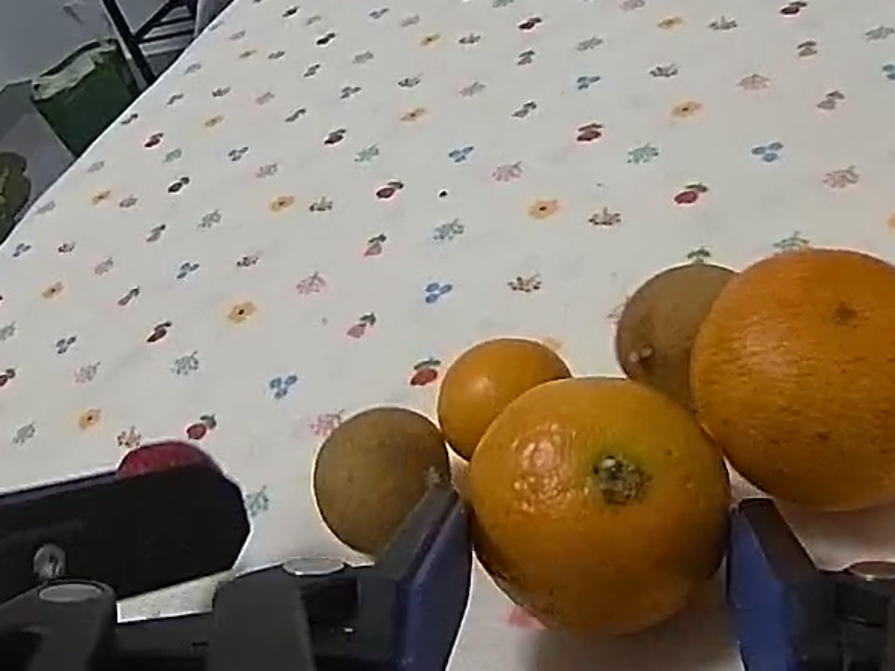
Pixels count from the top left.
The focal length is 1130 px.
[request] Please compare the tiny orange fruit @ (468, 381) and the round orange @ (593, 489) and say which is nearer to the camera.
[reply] the round orange
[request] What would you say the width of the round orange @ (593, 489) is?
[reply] roughly 3.1 centimeters
